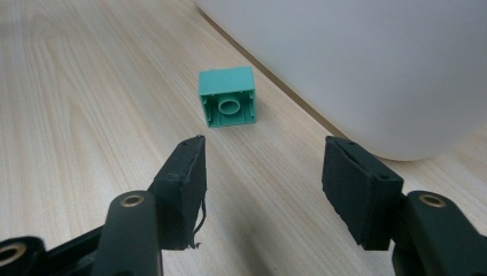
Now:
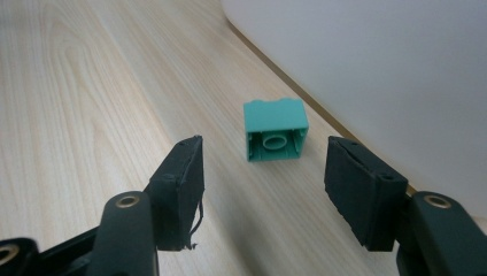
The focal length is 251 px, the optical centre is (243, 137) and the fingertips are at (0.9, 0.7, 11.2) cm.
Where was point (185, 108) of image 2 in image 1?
[155, 85]
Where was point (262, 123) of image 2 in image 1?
[214, 87]
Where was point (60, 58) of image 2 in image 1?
[40, 46]
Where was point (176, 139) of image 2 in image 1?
[145, 112]
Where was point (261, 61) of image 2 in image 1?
[227, 41]
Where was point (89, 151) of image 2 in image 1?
[65, 125]
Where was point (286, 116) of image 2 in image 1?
[236, 81]
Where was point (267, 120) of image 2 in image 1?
[219, 84]
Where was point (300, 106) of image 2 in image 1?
[249, 71]
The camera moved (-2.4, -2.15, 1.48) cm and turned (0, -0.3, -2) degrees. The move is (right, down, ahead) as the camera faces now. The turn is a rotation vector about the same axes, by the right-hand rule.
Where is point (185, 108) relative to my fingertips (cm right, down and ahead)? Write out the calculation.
Match in image 1: (155, 85)
Lens distortion: small
Without the rotation = (155, 85) rotated by (0, 0.3, 2) degrees = (158, 82)
Shift in x = 158 − 185 = -27 px
Pixels from centre = 158 − 243 = -85 px
Depth = (focal length × move right − pixels from centre × move ahead) / shift = (251 × (-2.4) − (-85) × 1.48) / (-27) = (-602.4 − (-125.8)) / (-27) = -476.6 / (-27) = 17.7 cm
Right of the camera = (x − centre x) × depth / focal length = (185 − 243) × 17.7 / 251 = -4.1 cm
Down from the camera = (y − centre y) × depth / focal length = (108 − 137) × 17.7 / 251 = -2.0 cm
From the fingertips = (right, down, depth) − fingertips = (-4.1, -2.0, 17.7) − (0.9, 0.7, 11.2) = (-5.0, -2.7, 6.5) cm
Would the fingertips close on that exact spot? no
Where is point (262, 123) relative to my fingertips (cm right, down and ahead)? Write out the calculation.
Match in image 1: (214, 87)
Lens distortion: small
Without the rotation = (214, 87) rotated by (0, 0.3, 2) degrees = (217, 86)
Shift in x = 217 − 262 = -45 px
Pixels from centre = 217 − 243 = -26 px
Depth = (focal length × move right − pixels from centre × move ahead) / shift = (251 × (-2.4) − (-26) × 1.48) / (-45) = (-602.4 − (-38.48)) / (-45) = -563.92 / (-45) = 12.5 cm
Right of the camera = (x − centre x) × depth / focal length = (262 − 243) × 12.5 / 251 = 0.9 cm
Down from the camera = (y − centre y) × depth / focal length = (123 − 137) × 12.5 / 251 = -0.7 cm
From the fingertips = (right, down, depth) − fingertips = (0.9, -0.7, 12.5) − (0.9, 0.7, 11.2) = (0.0, -1.4, 1.3) cm
Would the fingertips close on that exact spot? no
